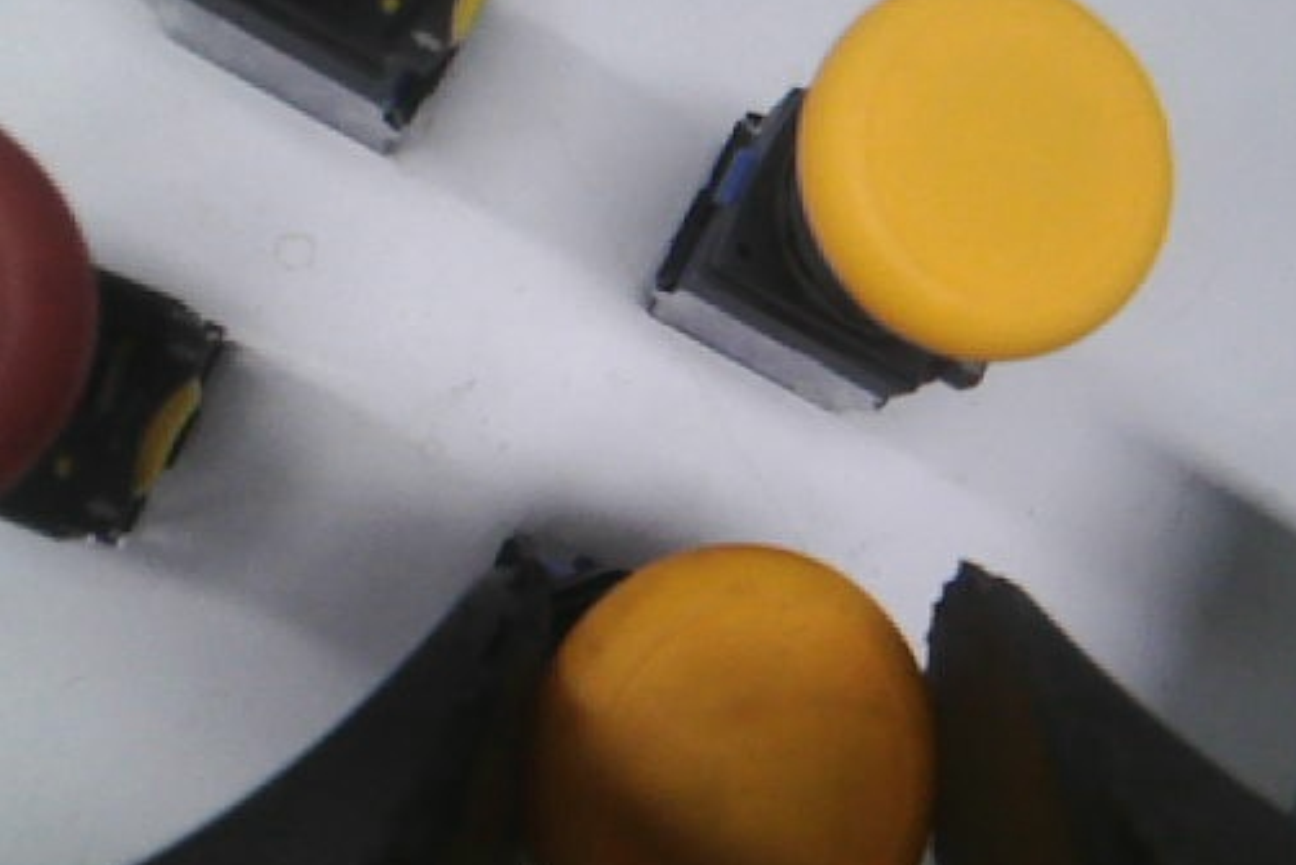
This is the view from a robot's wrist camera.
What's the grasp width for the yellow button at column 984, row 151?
Probably around 3.8cm.
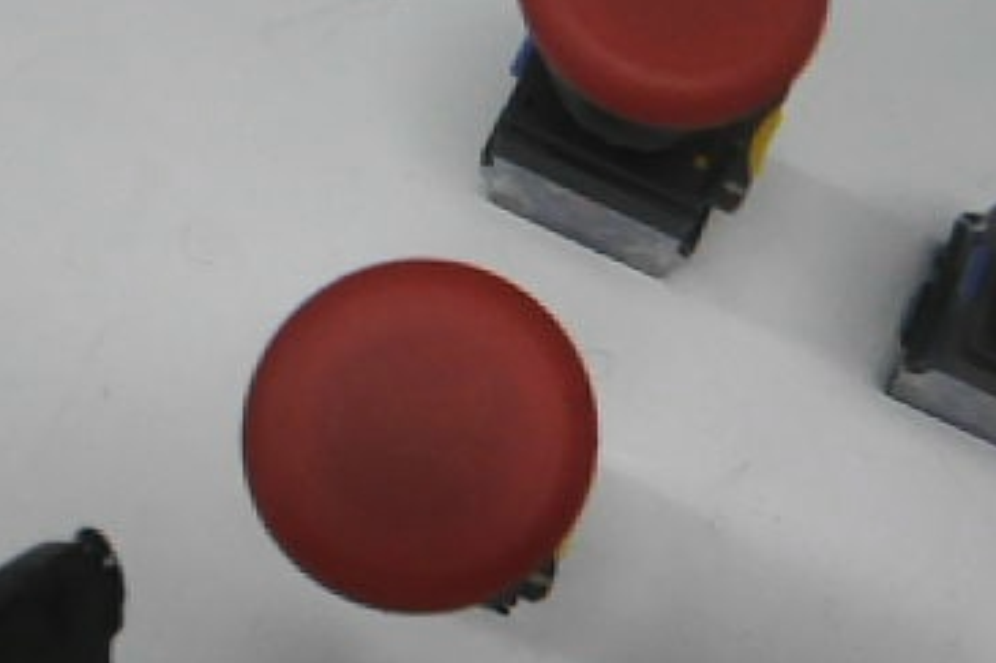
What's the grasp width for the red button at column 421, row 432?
Probably around 3.8cm.
